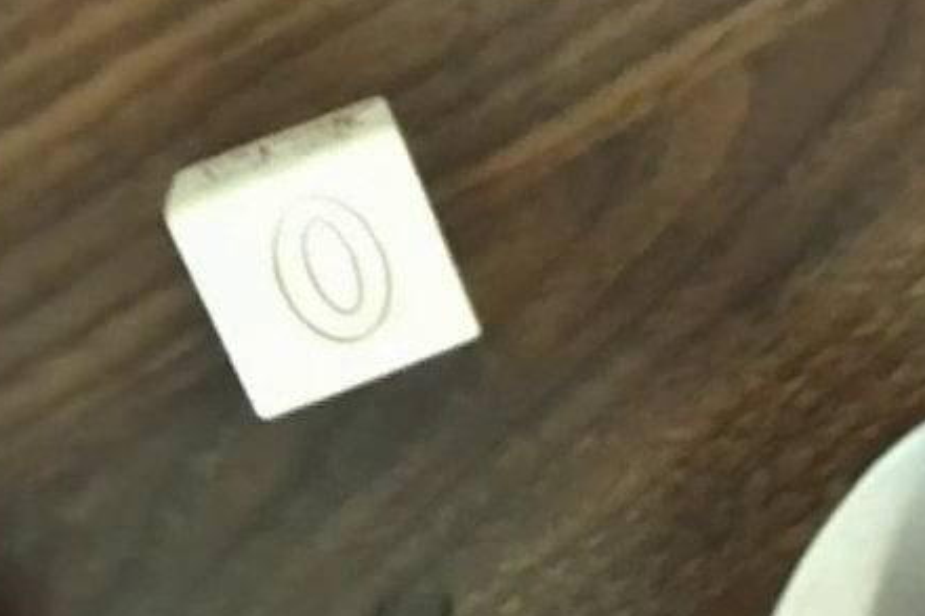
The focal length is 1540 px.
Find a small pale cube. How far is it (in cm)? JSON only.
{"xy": [299, 217], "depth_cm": 20.1}
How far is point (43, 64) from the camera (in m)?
0.21
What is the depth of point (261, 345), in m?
0.20
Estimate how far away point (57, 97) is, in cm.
21.0
